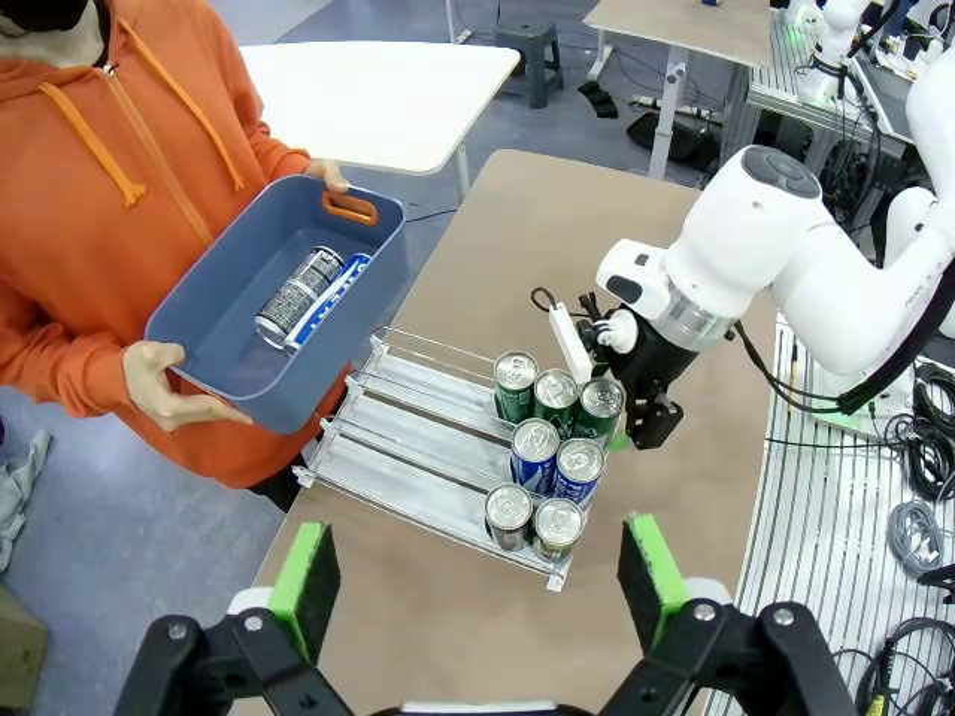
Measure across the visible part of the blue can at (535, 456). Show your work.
True span: about 4.8 cm
Endpoints: (512, 453), (556, 459)
Span in pixels = sqrt((556 - 512)^2 + (459 - 453)^2) = 44 px
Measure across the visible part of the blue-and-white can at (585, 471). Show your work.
True span: about 4.8 cm
Endpoints: (557, 469), (602, 473)
Span in pixels = sqrt((602 - 557)^2 + (473 - 469)^2) = 45 px
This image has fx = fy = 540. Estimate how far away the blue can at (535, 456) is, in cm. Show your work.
Depth = focal length * true span / span in pixels = 540 * 4.8 / 44 = 58.9 cm
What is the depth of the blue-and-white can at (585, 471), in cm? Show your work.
Depth = focal length * true span / span in pixels = 540 * 4.8 / 45 = 57.6 cm
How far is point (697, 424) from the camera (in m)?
0.72
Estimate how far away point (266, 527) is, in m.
1.58
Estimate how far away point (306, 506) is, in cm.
69.1
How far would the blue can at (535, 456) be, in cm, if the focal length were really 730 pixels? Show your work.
Depth = focal length * true span / span in pixels = 730 * 4.8 / 44 = 79.6 cm
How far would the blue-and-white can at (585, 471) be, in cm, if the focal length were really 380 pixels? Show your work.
Depth = focal length * true span / span in pixels = 380 * 4.8 / 45 = 40.5 cm
